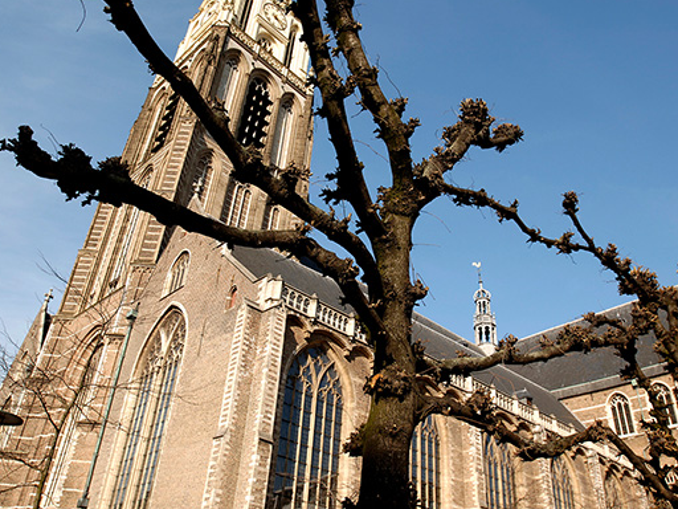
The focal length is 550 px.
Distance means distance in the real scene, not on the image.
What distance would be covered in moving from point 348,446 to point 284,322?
33.3ft

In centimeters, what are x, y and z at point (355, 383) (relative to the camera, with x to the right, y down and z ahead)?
(47, 368, 1556)

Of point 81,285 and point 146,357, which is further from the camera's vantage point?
point 81,285

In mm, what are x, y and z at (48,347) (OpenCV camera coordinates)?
(-12840, 4127, 24336)

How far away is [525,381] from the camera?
93.3 feet

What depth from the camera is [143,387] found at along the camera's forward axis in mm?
17191

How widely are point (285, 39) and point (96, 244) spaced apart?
19.8 meters

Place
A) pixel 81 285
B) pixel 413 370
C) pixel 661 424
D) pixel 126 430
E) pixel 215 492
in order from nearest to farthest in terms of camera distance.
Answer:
pixel 413 370 < pixel 661 424 < pixel 215 492 < pixel 126 430 < pixel 81 285

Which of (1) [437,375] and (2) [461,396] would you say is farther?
(2) [461,396]

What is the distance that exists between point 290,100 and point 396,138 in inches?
1305

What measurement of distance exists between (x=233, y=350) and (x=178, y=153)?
16.5m

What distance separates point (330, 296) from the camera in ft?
63.2

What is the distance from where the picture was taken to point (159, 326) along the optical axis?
58.5ft

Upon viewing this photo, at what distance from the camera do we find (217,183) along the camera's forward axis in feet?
93.0

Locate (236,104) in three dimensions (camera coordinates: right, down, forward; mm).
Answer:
(-5972, -8750, 31972)

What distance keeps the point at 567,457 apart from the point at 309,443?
1378cm

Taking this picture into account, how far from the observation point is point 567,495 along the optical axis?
21.8 meters

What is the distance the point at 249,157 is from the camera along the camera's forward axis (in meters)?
3.59

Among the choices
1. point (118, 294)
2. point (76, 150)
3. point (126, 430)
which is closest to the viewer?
point (76, 150)

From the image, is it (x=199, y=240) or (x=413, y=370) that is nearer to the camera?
(x=413, y=370)

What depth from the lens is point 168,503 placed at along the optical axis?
13.0 meters

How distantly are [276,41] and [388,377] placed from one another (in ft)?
127

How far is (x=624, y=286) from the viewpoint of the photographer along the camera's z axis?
7.51 meters
